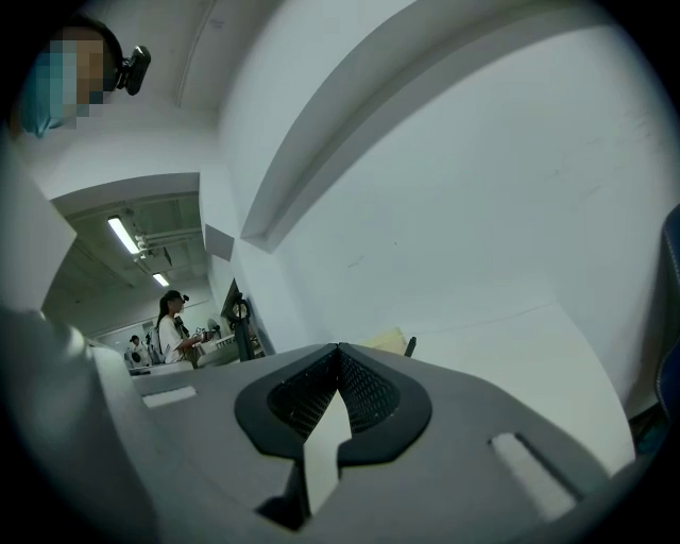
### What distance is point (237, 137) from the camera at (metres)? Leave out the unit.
0.671

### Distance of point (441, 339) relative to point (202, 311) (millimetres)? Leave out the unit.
6842

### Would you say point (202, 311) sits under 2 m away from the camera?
no

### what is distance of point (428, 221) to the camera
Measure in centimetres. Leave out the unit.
37.3

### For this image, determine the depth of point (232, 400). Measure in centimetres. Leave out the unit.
4.2

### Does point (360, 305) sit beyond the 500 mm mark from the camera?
yes

